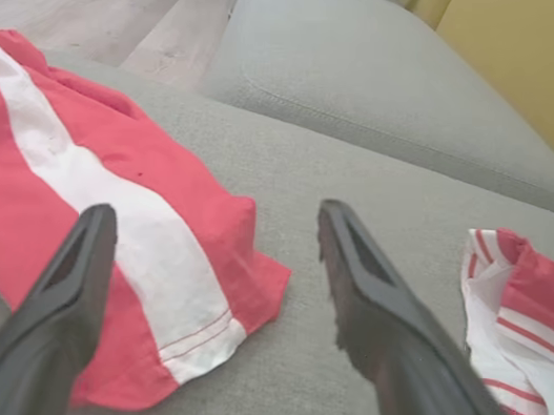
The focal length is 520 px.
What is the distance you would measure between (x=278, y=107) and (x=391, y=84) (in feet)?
0.676

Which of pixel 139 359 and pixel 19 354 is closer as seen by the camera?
pixel 19 354

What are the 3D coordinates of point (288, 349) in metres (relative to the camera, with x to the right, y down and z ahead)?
(0.005, 0.069, 0.258)

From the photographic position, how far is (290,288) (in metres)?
0.291

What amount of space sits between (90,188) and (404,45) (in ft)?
2.970

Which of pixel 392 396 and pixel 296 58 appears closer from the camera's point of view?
pixel 392 396

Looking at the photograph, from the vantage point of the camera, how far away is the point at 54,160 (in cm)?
27.9

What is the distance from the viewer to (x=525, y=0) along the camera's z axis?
1.193 m

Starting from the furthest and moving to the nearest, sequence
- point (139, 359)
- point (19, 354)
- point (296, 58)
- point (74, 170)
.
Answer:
point (296, 58)
point (74, 170)
point (139, 359)
point (19, 354)

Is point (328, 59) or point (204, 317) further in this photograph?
point (328, 59)

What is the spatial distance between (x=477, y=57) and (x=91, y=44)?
1.046 metres

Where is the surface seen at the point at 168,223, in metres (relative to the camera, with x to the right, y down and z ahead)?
(-0.050, 0.007, 0.236)

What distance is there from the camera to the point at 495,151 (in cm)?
74.2

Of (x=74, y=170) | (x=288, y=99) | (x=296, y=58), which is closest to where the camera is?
(x=74, y=170)

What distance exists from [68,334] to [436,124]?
2.351ft

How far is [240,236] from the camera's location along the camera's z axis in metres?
0.252

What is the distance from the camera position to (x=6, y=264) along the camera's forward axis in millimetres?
211

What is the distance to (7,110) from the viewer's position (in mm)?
277

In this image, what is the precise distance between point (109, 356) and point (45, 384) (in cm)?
14.5

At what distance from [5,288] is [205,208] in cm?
9.8

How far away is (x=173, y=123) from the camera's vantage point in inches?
16.18

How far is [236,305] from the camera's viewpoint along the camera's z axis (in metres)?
0.242

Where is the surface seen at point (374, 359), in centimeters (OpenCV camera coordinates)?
(1.5, 2.3, 8.2)
